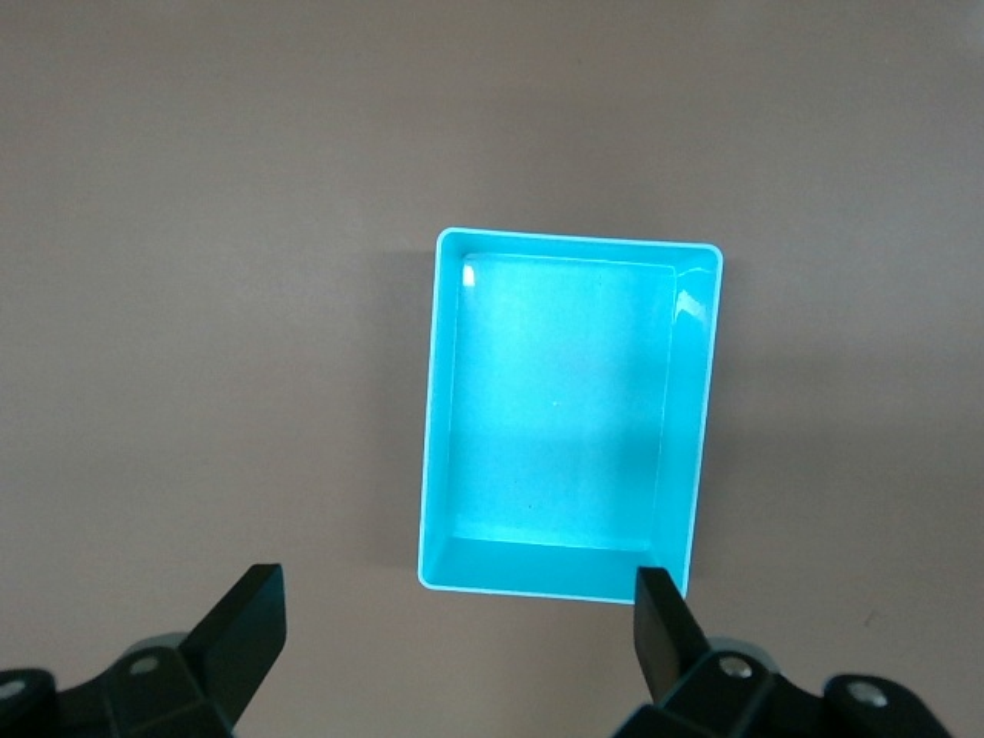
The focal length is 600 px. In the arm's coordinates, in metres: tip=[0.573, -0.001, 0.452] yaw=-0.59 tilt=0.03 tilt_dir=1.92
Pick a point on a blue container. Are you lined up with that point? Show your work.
Blue container: at (701, 414)
Spot straight below the gripper: (500, 405)
Gap right in the image: about 0.179 m
Gap up in the image: about 0.001 m
Image right, in the arm's axes = (cos(yaw), sin(yaw)) = (cos(-0.59), sin(-0.59)) = (0.831, -0.556)
Image up, in the arm's axes = (-sin(yaw), cos(yaw)) = (0.556, 0.831)
Move = gap right * image right + gap up * image up = 0.179 * (0.831, -0.556) + 0.001 * (0.556, 0.831) = (0.149, -0.099) m
Goal = tip + move = (0.573, -0.001) + (0.149, -0.099) = (0.722, -0.100) m
Distance to move = sqrt(0.149^2 + (-0.099)^2) = 0.179 m
Lined up (within 0.02 m)? 0.179 >= 0.02, so no
